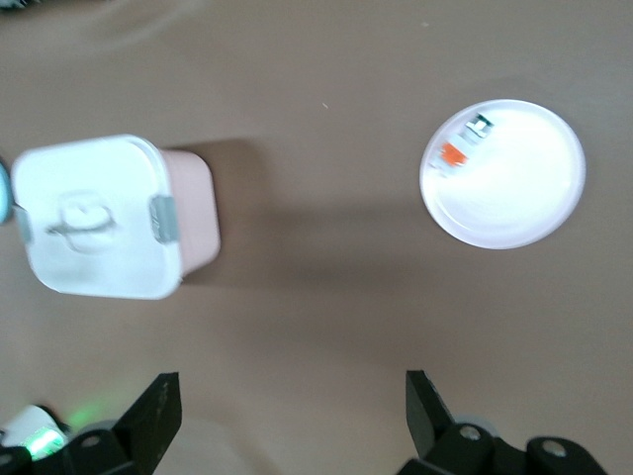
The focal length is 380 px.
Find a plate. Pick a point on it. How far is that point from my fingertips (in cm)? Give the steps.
Where the fingertips would meet: at (293, 378), depth ≈ 16.4 cm
Plate: at (517, 188), depth ≈ 48.5 cm
Forward = object depth - fingertip depth = 48.5 - 16.4 = 32.1 cm
Right of the fingertips ≈ 26.5 cm
Down from the fingertips ≈ -12.4 cm
Total distance = sqrt(forward^2 + right^2 + down^2) = sqrt(32.1^2 + 26.5^2 + (-12.4)^2) = 43.4 cm
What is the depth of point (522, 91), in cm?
46.4
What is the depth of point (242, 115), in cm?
62.2
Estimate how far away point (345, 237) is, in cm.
59.3
